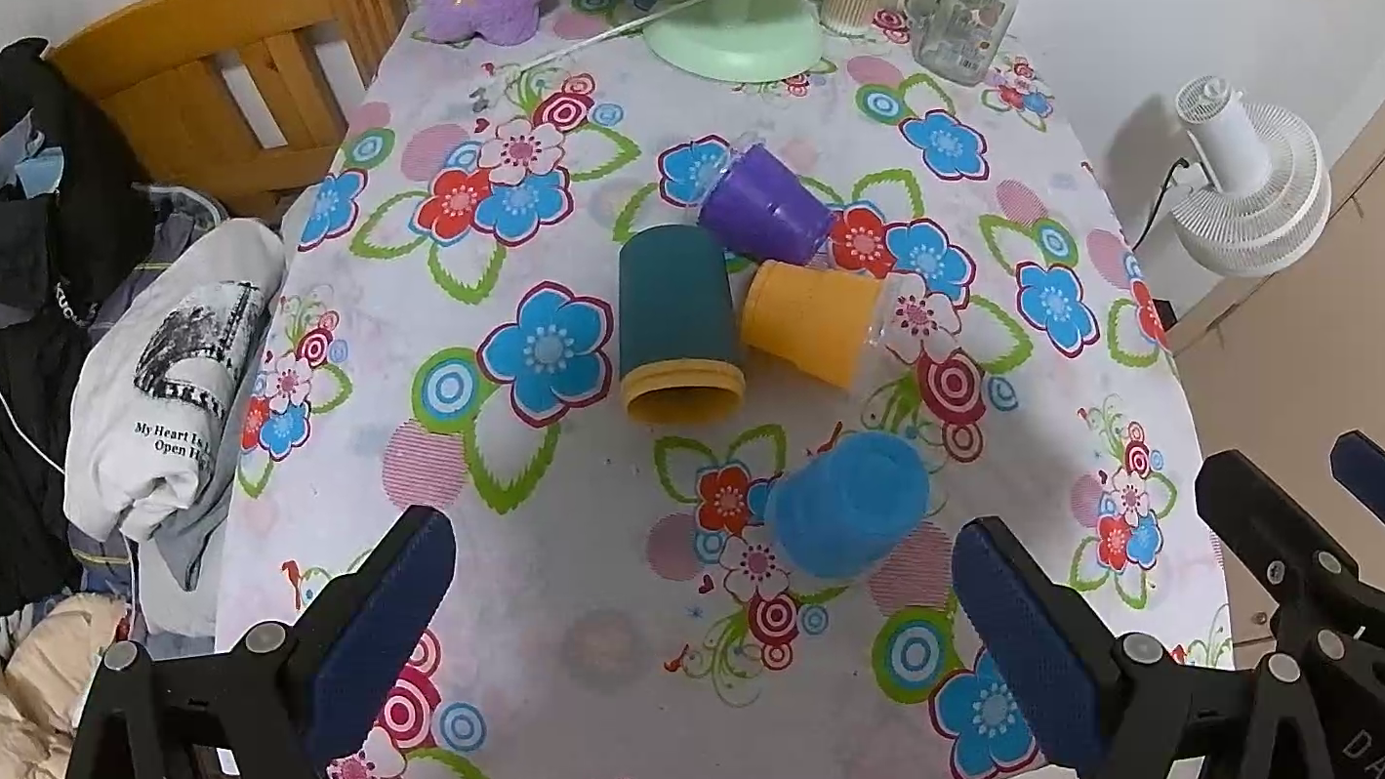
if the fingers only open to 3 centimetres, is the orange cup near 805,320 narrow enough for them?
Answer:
no
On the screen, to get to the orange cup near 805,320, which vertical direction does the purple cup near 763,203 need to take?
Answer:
down
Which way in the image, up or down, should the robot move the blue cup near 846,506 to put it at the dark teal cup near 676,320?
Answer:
up
